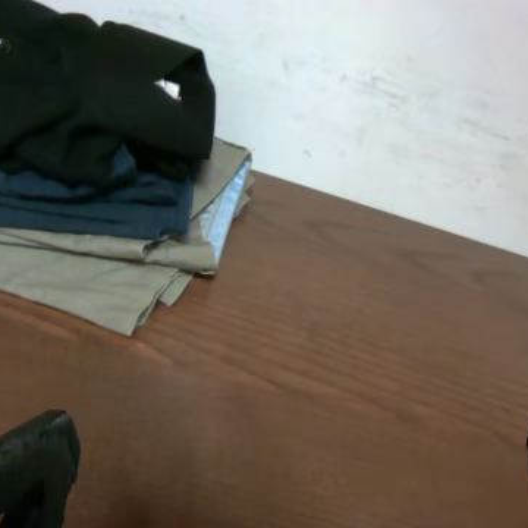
### Which way should I jog the tool to line it up with the cloth @ [33, 93], left or right?
left

### How far does the hand have to reach forward to get level with the cloth @ [33, 93] in cm?
29.7

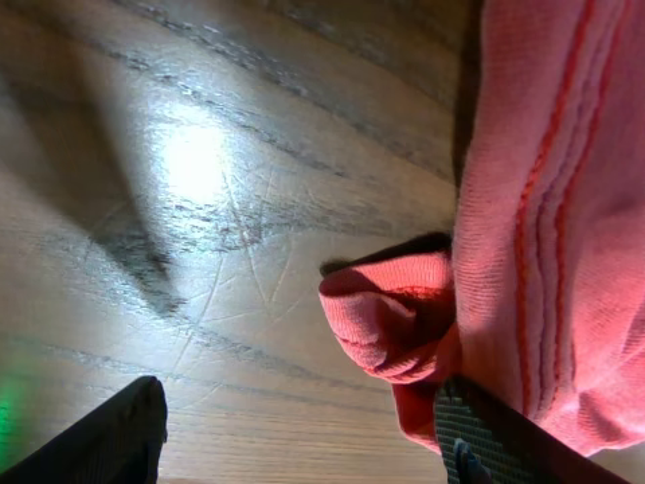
### Which way should I jog the tool to line it up with the fabric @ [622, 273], left or right?
right

### How far does the hand have to reach forward to get level with the fabric in cm?
0.6

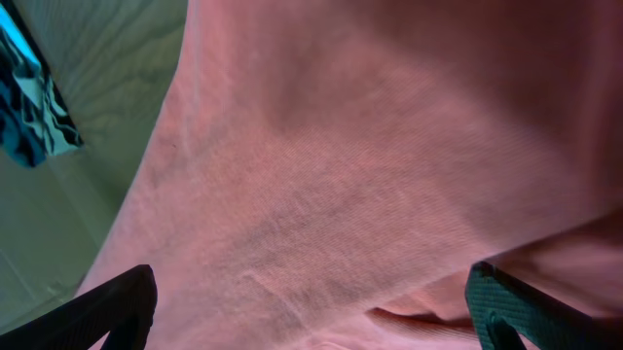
### Which way should I jog the tool to line it up with the cloth @ [384, 149], left or right?
right

### How far does the hand have to reach forward to get level with the cloth @ [384, 149] in cm?
3.0

